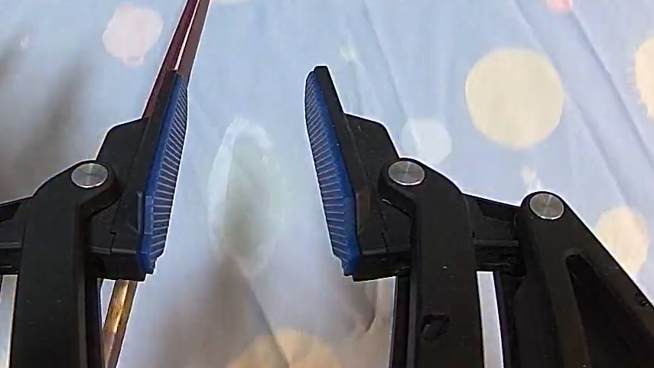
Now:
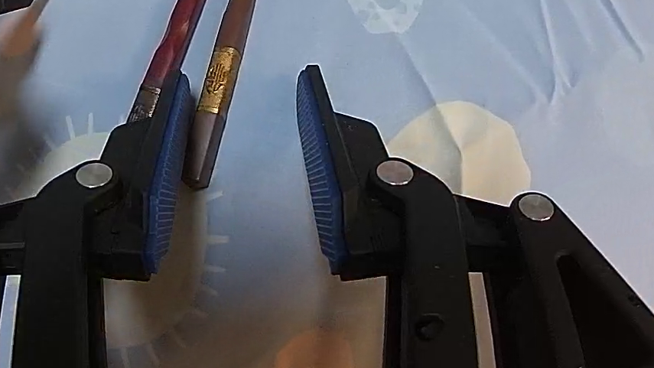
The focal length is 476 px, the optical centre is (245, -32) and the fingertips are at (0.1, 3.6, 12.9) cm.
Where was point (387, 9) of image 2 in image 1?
[244, 257]
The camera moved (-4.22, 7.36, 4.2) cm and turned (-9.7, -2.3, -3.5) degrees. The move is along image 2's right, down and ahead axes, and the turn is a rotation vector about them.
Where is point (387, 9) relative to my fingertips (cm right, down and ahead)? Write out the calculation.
Same point in image 1: (244, 257)
Lens distortion: too large to triangulate
Depth ≈ 13.7 cm
Right of the camera = (x - centre x) × depth / focal length = (387 - 245) × 13.7 / 476 = 4.1 cm
Down from the camera = (y - centre y) × depth / focal length = (9 - (-32)) × 13.7 / 476 = 1.2 cm
Offset = (right, down, depth) - fingertips = (4.1, 1.2, 13.7) - (0.1, 3.6, 12.9) = (4.0, -2.4, 0.8) cm
Between the fingers? no
